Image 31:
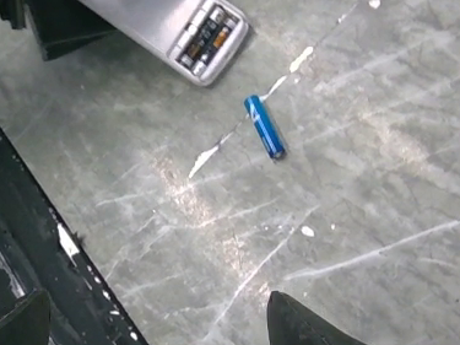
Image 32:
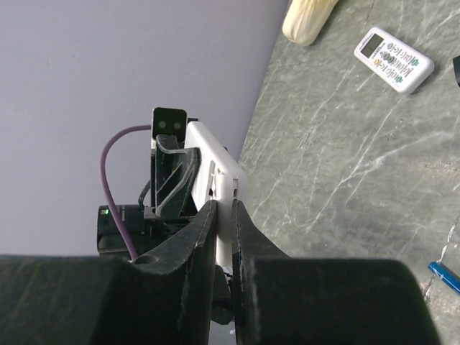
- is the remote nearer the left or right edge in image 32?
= right
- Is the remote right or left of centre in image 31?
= left
